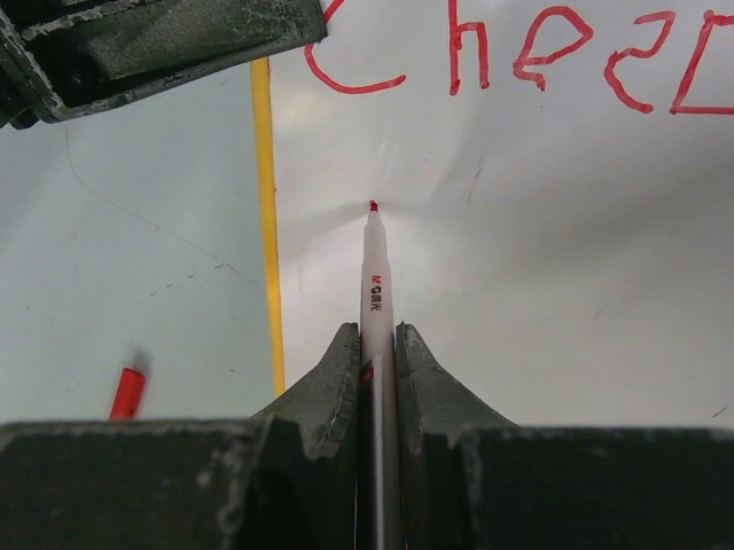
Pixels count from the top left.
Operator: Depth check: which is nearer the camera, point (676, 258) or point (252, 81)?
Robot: point (252, 81)
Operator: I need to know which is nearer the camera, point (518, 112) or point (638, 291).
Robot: point (518, 112)
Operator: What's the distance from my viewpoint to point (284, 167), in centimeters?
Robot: 18.5
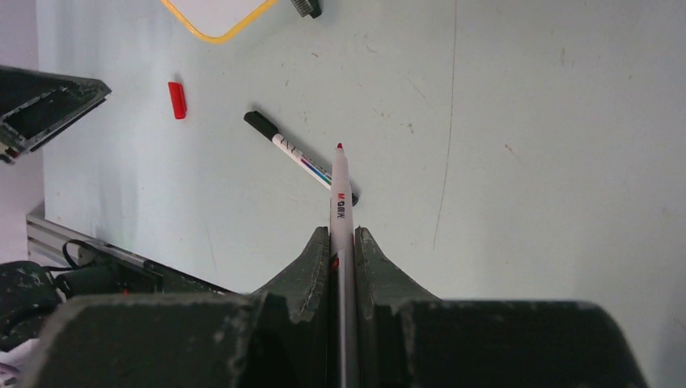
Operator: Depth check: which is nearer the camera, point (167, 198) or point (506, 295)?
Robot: point (506, 295)
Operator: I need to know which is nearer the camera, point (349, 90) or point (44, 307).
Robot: point (349, 90)
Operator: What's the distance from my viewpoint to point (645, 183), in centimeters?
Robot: 19.9
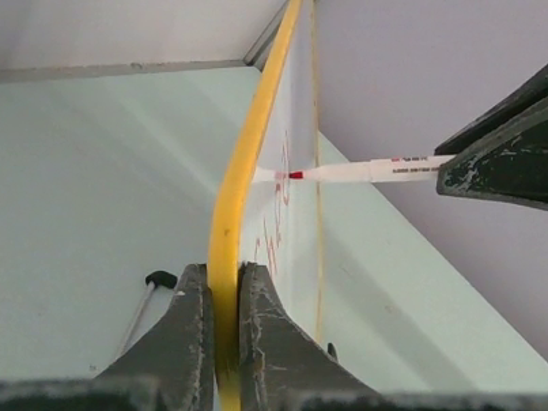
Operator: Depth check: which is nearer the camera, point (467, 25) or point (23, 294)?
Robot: point (23, 294)
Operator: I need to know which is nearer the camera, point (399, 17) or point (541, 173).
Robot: point (541, 173)
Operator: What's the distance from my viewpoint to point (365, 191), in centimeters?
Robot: 84.1
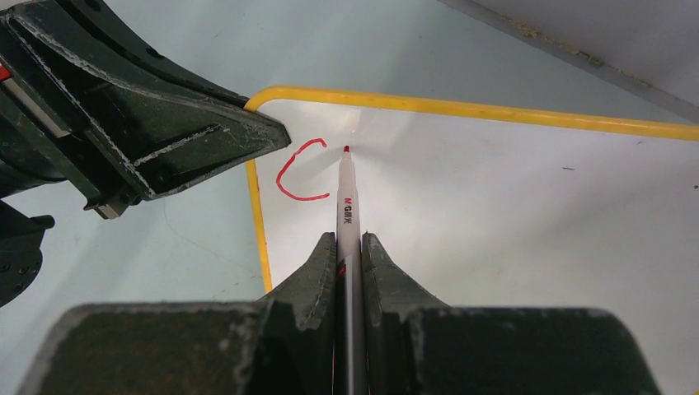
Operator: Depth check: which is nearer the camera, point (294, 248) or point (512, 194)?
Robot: point (512, 194)
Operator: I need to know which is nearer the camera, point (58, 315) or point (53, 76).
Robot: point (53, 76)
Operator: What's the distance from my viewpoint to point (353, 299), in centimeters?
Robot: 10.2
